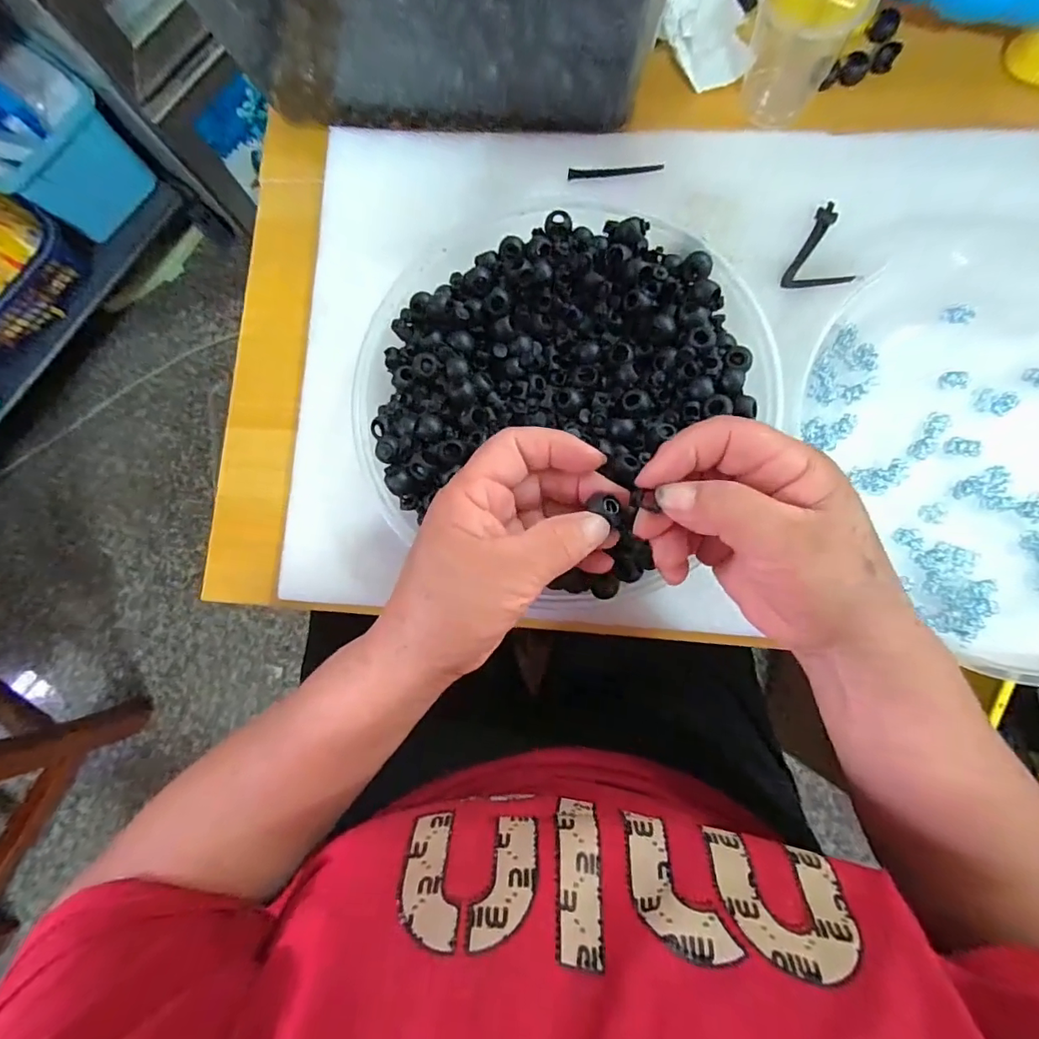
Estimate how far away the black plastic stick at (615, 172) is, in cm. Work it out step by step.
Endpoints: (567, 174), (663, 169)
Actual size ≈ 6.4 cm
Size in the image = √((663 - 567)² + (174 - 169)²) = 96 px
Focal length ≈ 510 px
Distance = focal length · actual size / size in the image = 510 · 6.4 / 96 = 34.0 cm
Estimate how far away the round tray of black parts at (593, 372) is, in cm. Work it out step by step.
Endpoints: (352, 426), (769, 325)
Actual size ≈ 25.0 cm
Size in the image = √((769 - 352)² + (426 - 325)²) = 429 px
Distance = focal length · actual size / size in the image = 510 · 25.0 / 429 = 29.7 cm
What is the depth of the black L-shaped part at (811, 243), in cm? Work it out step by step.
Endpoints: (830, 200), (830, 286)
Actual size ≈ 5.2 cm
Size in the image = 286 - 200 = 86 px
Distance = focal length · actual size / size in the image = 510 · 5.2 / 86 = 30.8 cm
